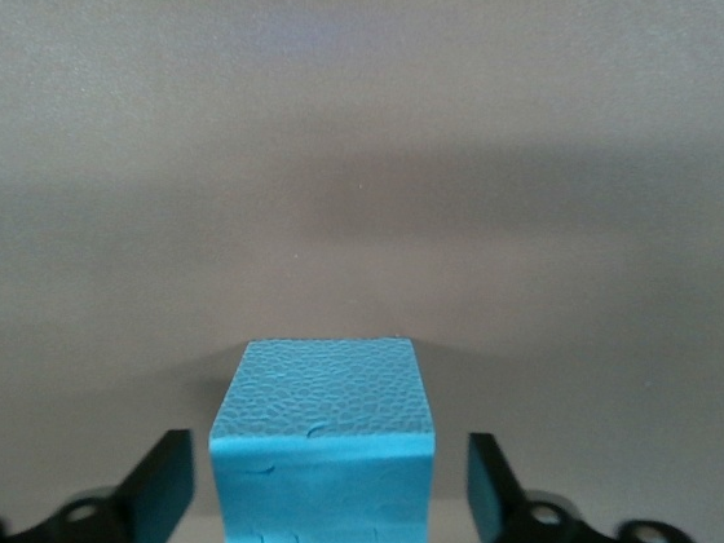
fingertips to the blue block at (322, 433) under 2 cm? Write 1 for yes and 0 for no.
0

